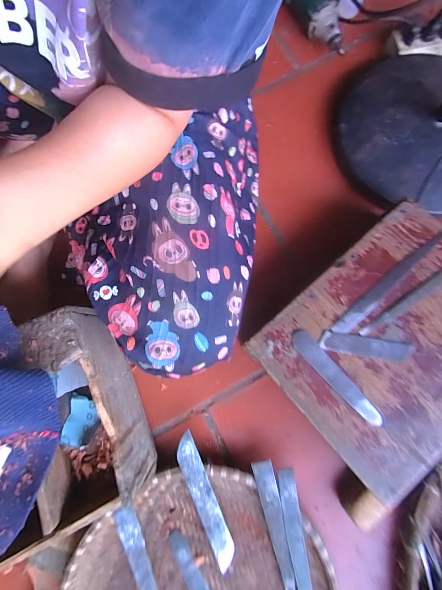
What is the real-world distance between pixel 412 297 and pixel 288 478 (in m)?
0.27

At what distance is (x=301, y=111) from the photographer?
456 mm

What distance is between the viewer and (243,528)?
0.38 metres

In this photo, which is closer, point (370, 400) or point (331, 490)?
point (370, 400)

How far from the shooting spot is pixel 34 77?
225 mm

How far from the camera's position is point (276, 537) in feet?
1.20

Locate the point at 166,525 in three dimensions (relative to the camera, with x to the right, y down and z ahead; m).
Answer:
(-0.074, 0.300, 0.380)

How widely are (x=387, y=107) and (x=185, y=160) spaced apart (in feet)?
1.12

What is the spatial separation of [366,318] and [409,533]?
0.892ft

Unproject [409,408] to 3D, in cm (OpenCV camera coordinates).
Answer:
(21.4, 12.7, 33.3)

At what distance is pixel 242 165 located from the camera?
0.36 meters

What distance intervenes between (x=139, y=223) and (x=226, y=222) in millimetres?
95

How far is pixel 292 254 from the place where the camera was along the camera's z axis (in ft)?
1.34

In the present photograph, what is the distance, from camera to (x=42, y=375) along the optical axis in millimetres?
244

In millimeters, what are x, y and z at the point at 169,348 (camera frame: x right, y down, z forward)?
(-52, 52, 274)

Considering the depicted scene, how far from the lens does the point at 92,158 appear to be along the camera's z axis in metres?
0.18

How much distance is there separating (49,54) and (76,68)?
37mm

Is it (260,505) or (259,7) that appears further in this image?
(260,505)

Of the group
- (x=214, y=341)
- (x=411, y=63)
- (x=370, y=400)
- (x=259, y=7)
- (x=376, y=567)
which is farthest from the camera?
(x=411, y=63)

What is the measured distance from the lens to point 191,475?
1.191ft

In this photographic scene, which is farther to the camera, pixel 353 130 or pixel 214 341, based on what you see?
pixel 353 130

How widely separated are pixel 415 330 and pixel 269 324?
173 mm

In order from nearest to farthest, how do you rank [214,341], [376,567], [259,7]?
[259,7]
[214,341]
[376,567]
